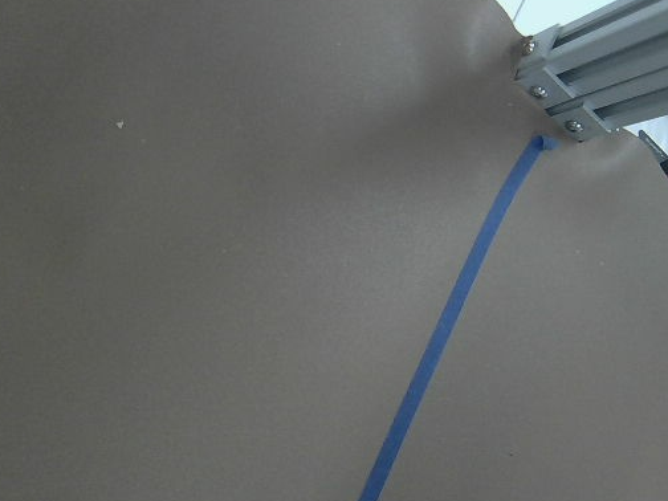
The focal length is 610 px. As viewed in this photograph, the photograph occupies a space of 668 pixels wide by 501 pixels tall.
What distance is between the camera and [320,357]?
295 millimetres

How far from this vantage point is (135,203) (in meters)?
0.26

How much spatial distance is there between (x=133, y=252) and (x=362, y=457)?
0.15 metres

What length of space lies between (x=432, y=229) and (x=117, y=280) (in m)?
0.16

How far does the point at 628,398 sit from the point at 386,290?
7.42 inches

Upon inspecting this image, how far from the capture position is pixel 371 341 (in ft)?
1.01

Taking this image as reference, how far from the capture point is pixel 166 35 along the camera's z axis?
272 millimetres

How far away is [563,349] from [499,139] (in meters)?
0.13

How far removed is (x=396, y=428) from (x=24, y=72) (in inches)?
9.19

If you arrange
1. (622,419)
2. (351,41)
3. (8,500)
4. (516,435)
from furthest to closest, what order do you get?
(622,419)
(516,435)
(351,41)
(8,500)

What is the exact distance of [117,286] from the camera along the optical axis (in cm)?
25.7

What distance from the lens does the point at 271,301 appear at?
28.6 centimetres

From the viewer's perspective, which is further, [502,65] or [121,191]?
[502,65]

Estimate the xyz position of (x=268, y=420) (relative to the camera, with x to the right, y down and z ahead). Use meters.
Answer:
(-0.030, 0.078, 0.282)

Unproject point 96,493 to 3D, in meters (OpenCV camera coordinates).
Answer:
(-0.095, 0.097, 0.249)

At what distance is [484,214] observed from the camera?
1.128 feet

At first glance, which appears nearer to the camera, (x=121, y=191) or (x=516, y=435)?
(x=121, y=191)

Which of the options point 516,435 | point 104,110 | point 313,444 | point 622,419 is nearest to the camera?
point 104,110

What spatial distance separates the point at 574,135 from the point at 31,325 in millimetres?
312

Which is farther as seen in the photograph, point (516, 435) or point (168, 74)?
point (516, 435)

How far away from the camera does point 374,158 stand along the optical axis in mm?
315

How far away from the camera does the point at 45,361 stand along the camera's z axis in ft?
0.80

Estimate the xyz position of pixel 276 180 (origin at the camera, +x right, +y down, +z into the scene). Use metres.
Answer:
(-0.027, -0.033, 0.290)
